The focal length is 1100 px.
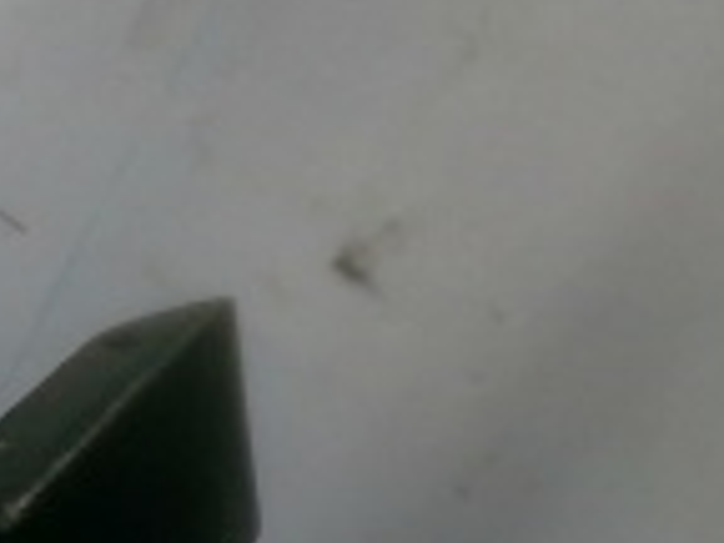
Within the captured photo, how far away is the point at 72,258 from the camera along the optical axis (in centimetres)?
19.4

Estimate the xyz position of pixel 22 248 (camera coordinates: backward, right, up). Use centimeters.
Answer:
(-19.6, -5.5, 0.3)

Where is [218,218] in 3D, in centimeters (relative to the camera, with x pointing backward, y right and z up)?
(-18.7, -2.2, 0.8)

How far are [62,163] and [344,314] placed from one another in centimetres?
5.2

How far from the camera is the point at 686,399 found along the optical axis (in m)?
0.176

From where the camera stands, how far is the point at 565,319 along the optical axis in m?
0.178

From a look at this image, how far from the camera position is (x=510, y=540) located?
0.615 feet

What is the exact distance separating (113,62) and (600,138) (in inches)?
3.10

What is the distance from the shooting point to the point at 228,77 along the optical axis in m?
0.183

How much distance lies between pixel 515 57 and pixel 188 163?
0.056 meters

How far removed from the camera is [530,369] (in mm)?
181

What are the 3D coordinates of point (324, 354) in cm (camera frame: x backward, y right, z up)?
(-18.8, -0.6, -1.4)

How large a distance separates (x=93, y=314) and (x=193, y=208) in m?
0.026

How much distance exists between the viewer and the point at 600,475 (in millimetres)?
182

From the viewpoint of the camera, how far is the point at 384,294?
7.24 inches

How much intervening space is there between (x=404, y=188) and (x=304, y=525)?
0.062 metres

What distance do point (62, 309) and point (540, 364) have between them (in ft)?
0.266

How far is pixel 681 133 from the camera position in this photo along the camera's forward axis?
0.169m
